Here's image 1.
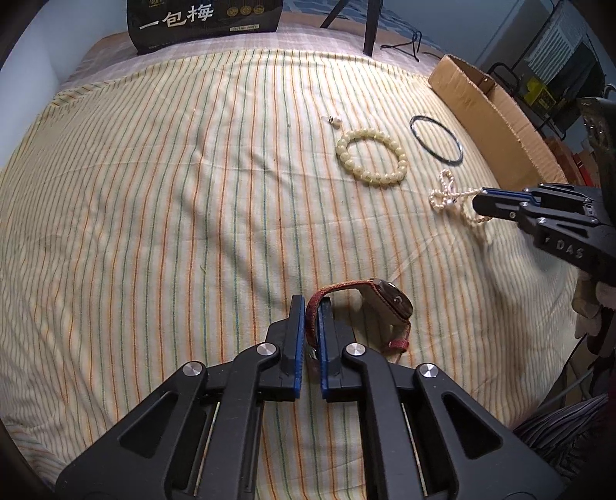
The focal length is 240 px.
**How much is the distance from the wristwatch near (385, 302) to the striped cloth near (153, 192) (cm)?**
15.8

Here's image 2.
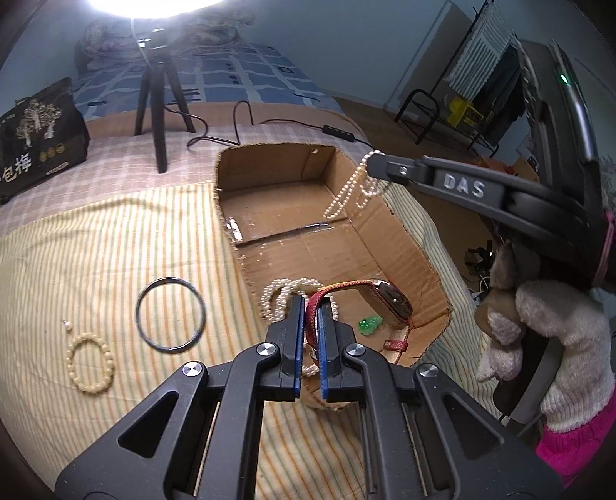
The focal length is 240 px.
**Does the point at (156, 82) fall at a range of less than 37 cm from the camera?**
Yes

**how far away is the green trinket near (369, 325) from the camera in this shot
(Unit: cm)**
22.7

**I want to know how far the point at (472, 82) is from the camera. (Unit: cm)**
123.5

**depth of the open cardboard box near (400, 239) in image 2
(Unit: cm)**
25.5

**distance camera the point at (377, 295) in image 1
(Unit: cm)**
11.3

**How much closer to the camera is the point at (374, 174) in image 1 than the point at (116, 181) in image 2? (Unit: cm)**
6.9

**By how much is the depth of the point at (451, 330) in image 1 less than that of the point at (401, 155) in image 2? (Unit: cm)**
119.2

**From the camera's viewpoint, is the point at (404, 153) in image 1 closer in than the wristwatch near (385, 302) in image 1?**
No

